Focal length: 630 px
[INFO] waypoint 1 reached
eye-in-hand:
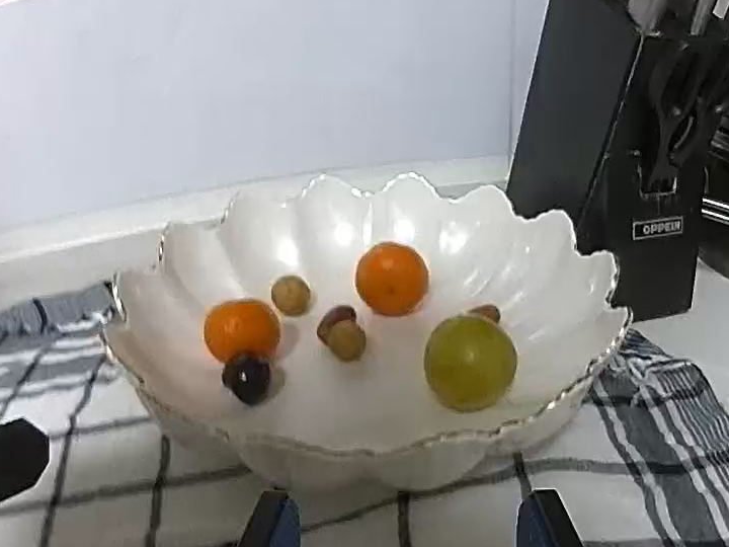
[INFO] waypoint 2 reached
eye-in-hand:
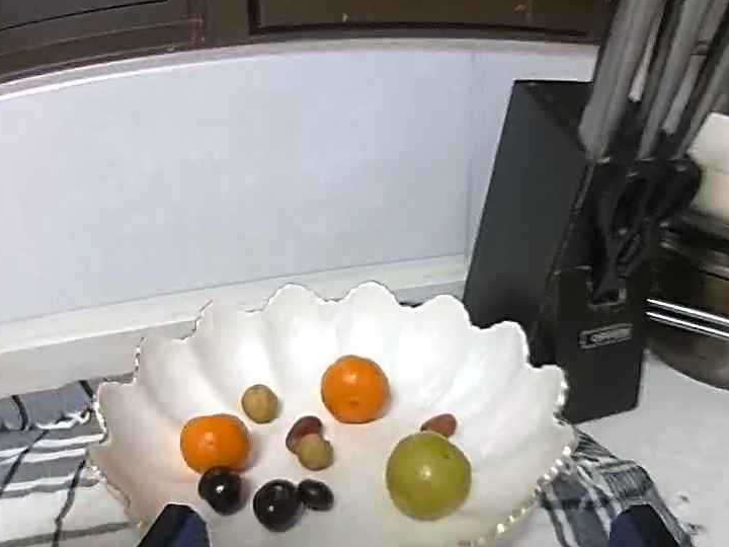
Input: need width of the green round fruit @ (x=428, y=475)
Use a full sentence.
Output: The green round fruit @ (x=428, y=475) is approximately 1.9 inches in width.
